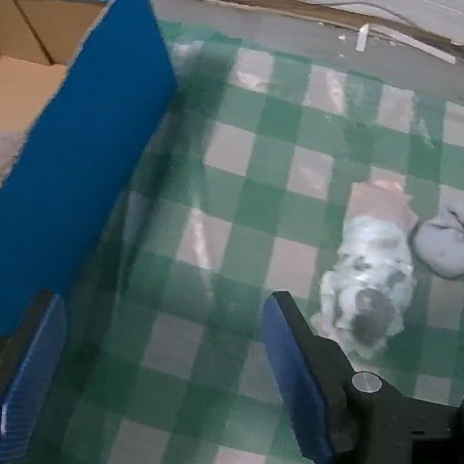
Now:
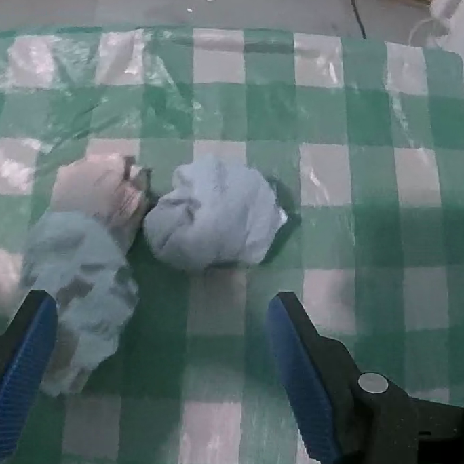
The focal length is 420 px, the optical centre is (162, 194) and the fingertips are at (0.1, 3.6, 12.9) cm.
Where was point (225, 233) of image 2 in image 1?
out of view
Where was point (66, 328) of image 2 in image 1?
[391, 305]
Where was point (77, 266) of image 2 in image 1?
[395, 261]
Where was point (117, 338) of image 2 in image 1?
[403, 318]
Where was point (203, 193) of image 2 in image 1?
out of view
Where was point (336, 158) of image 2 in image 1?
out of view
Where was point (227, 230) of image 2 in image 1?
out of view
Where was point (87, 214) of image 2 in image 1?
[395, 225]
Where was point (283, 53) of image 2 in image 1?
out of view
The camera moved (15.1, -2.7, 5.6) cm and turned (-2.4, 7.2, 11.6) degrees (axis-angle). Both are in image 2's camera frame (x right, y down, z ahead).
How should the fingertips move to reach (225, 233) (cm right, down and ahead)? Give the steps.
Match in image 1: out of view, so can't triangulate
Depth by eye: about 18.1 cm
Right of the camera = (x - centre x) * depth / focal length = (225 - 162) * 18.1 / 420 = 2.7 cm
Down from the camera = (y - centre y) * depth / focal length = (233 - 194) * 18.1 / 420 = 1.7 cm
Offset = (right, down, depth) - fingertips = (2.7, 1.7, 18.1) - (0.1, 3.6, 12.9) = (2.6, -1.9, 5.2) cm
Would closing now pinch that exact spot? no
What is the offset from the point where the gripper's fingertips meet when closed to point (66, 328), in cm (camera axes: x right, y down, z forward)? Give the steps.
Match in image 1: (391, 305)
Lens distortion: too large to triangulate
Depth by eye: about 16.6 cm
Right of the camera: about -4.0 cm
Down from the camera: about 5.6 cm
Offset = (right, down, depth) - fingertips = (-4.0, 5.6, 16.6) - (0.1, 3.6, 12.9) = (-4.1, 2.0, 3.7) cm
Would closing now pinch that exact spot? no
